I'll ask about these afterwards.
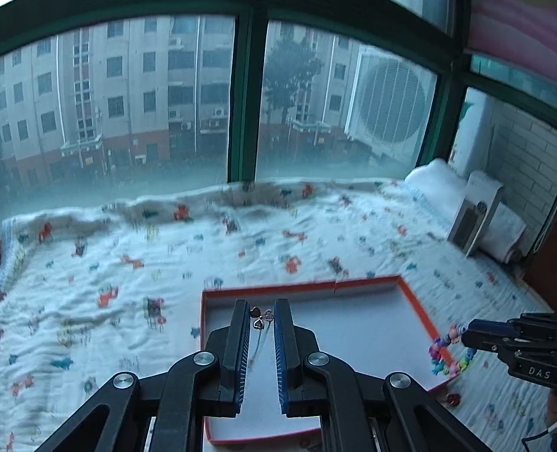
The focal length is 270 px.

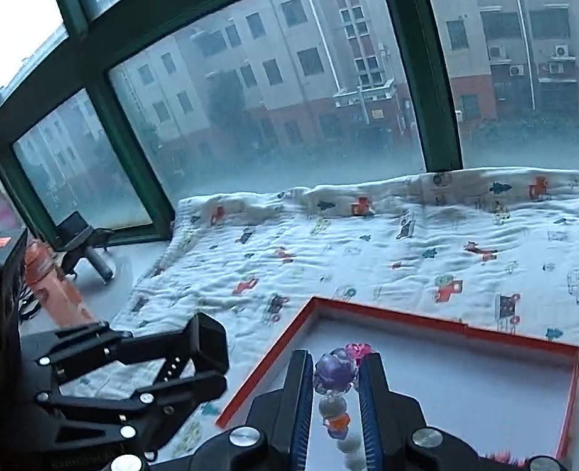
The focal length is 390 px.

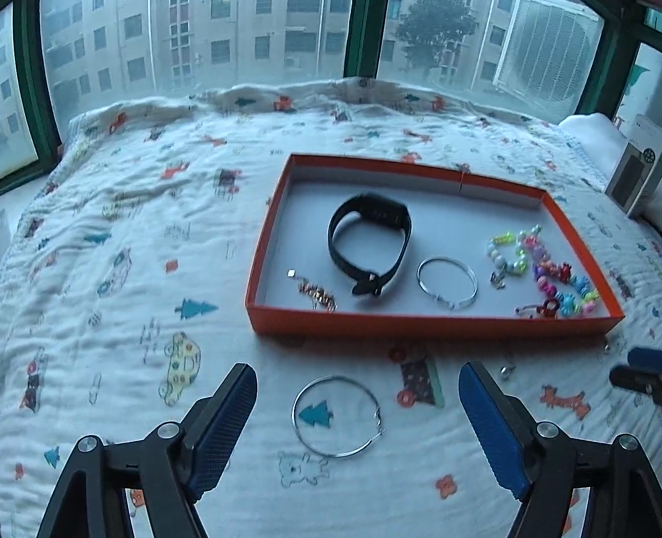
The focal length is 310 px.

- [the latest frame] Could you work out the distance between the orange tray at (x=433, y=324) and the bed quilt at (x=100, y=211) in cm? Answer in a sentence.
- Measured in 3D, the distance from the orange tray at (x=433, y=324) to the bed quilt at (x=100, y=211) is 35 cm.
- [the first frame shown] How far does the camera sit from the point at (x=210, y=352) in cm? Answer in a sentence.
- From where the picture was taken, the point at (x=210, y=352) is about 7 cm away.
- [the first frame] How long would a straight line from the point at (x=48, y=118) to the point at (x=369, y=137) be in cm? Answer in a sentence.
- The vector from the point at (x=48, y=118) to the point at (x=369, y=137) has a length of 73 cm.
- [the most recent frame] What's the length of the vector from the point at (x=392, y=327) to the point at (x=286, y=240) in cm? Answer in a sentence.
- The distance from the point at (x=392, y=327) to the point at (x=286, y=240) is 12 cm.
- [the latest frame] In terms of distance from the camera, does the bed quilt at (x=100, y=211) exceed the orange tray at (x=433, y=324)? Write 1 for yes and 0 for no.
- 1
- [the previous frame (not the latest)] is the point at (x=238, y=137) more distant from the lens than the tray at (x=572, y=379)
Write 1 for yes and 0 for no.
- 1
